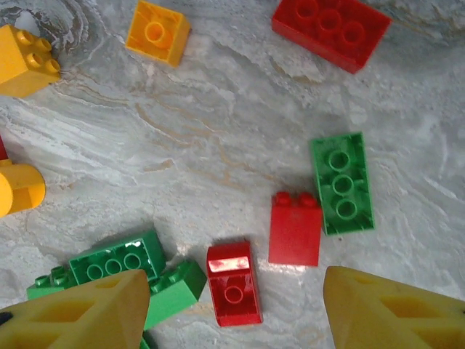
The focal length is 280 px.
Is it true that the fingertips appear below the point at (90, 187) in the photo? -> Yes.
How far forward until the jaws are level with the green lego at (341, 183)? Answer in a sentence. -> The green lego at (341, 183) lies ahead of the gripper tips, along the gripper axis, by 3.9 inches.
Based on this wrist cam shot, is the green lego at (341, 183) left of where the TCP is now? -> No.
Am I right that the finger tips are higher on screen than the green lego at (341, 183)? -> No.
